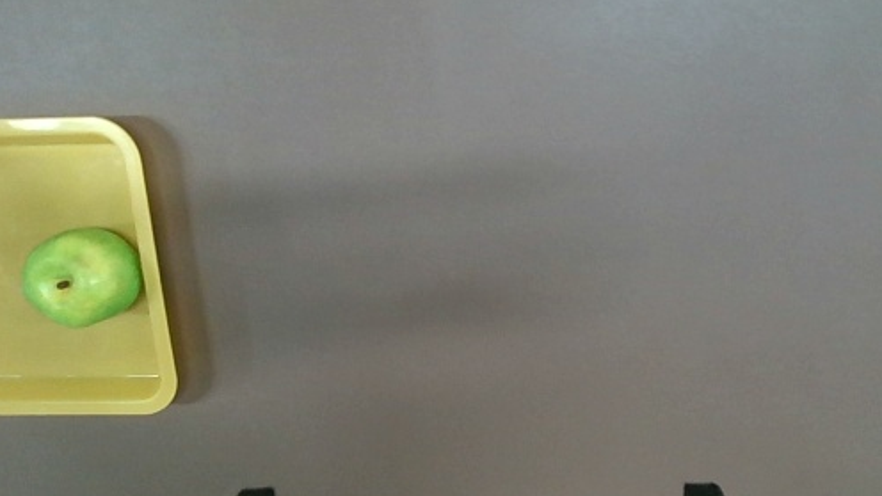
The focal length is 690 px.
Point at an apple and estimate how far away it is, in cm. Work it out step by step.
Position in the image: (84, 274)
Edge pixels: (64, 231), (99, 320)
Apparent size = √((99 − 64)² + (320 − 231)²) = 96 px
Physical size ≈ 7.7 cm
Depth = focal length × physical size / apparent size = 690 × 7.7 / 96 = 55.3 cm
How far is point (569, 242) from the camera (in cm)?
58.0
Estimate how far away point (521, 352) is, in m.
0.607
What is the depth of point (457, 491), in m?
0.646
